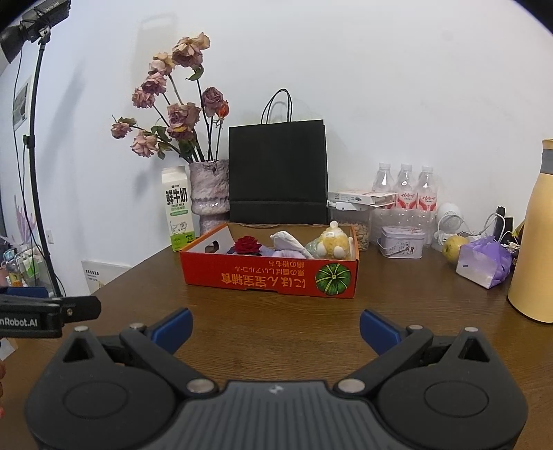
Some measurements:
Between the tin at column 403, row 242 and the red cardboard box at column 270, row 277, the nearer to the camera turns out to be the red cardboard box.
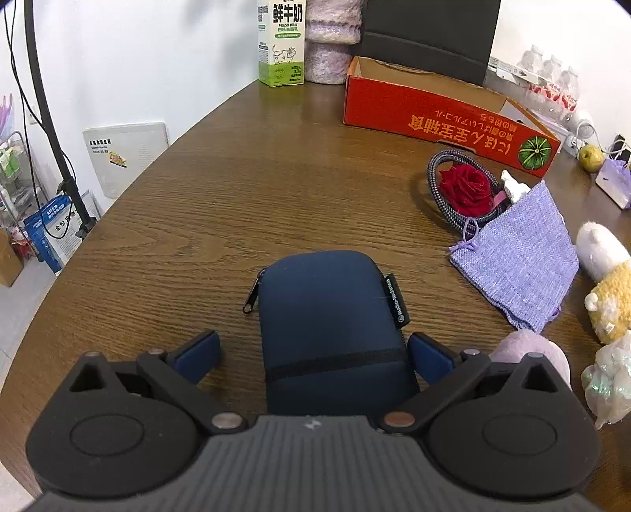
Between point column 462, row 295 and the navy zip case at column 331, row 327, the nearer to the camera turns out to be the navy zip case at column 331, row 327.
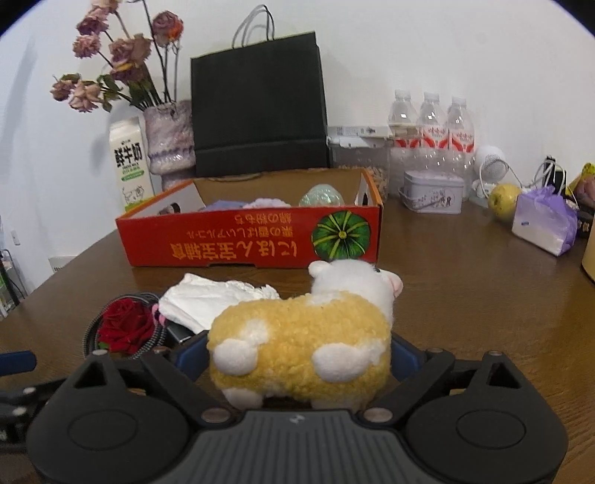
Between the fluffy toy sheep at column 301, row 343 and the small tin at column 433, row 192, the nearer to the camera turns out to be the fluffy toy sheep.
